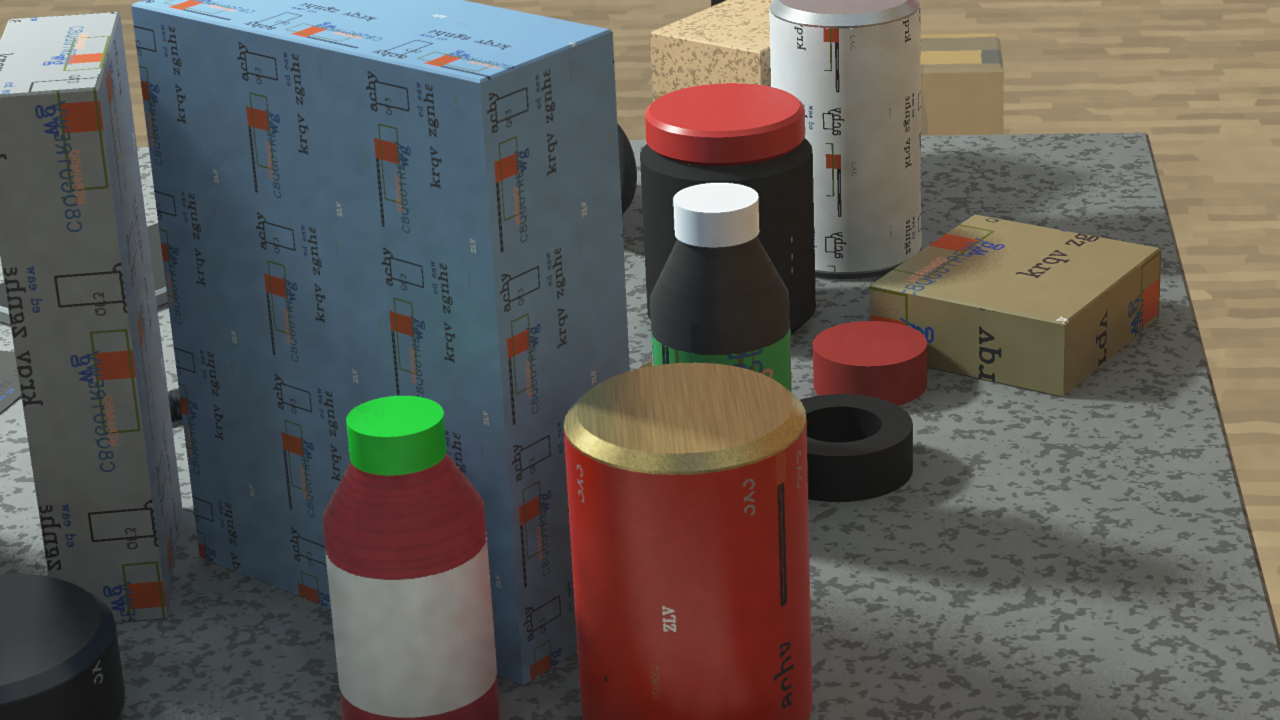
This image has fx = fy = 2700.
* **nearest pick (the spot at pixel (469, 283), the can near (856, 125)):** spot at pixel (469, 283)
* **the box near (386, 266)/the cap near (871, 361) farther from lens:** cap
* **distance camera to the spot at pixel (779, 12) (cm):** 117.1
* **the bottle near (409, 572) distance from viewpoint (cm):** 82.6
* **range to the spot at pixel (352, 562) (cm):** 83.0
